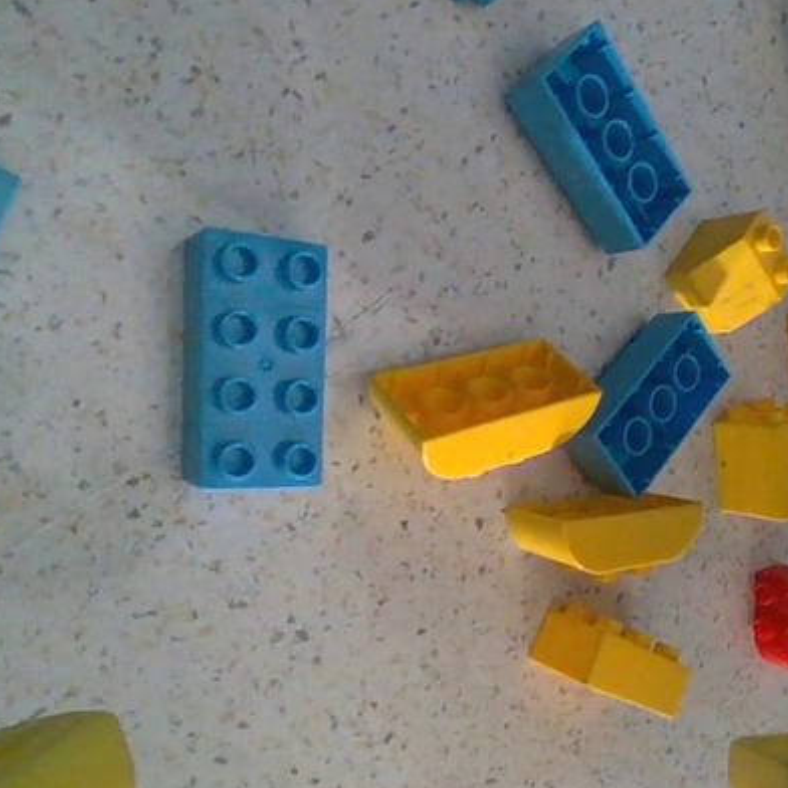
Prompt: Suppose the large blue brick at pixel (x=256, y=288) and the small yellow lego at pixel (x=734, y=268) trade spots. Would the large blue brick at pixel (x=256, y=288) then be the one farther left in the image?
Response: No

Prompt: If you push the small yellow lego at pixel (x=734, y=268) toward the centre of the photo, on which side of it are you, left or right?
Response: Right

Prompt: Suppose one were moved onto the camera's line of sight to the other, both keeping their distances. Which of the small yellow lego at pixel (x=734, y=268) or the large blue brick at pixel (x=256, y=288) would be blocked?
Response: The small yellow lego

